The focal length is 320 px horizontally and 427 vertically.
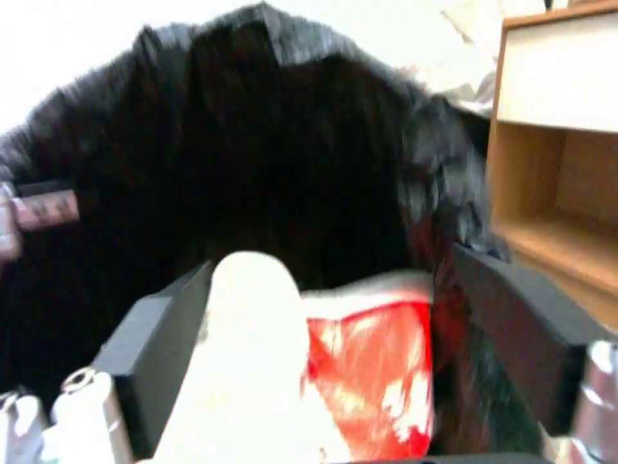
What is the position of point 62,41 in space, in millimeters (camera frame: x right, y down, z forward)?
(-315, -180, 402)

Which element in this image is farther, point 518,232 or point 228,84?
point 518,232

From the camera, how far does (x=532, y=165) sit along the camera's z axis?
828mm

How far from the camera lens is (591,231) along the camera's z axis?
0.761 metres

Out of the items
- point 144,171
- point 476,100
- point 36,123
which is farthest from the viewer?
point 476,100

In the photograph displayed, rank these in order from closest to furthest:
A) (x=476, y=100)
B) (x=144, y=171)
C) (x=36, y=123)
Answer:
(x=36, y=123)
(x=144, y=171)
(x=476, y=100)

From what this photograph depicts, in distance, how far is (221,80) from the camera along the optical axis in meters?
0.193

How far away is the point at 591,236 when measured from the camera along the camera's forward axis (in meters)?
0.743

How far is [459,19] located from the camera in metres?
0.612

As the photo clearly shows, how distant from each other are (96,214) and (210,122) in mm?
86

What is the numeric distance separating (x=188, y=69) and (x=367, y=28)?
473mm

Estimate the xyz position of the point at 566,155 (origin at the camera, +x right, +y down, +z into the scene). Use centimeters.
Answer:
(70.3, -15.2, 86.4)

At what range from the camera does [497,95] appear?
0.723 meters

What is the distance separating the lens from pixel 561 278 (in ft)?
2.165

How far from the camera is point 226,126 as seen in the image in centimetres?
20.6

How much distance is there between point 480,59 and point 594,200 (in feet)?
1.494

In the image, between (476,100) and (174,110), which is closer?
(174,110)

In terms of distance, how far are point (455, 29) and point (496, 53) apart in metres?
0.136

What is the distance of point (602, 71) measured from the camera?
546mm

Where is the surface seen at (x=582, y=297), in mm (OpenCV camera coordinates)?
(543, 101, 628)

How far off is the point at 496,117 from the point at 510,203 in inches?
7.48

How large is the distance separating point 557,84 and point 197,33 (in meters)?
0.702
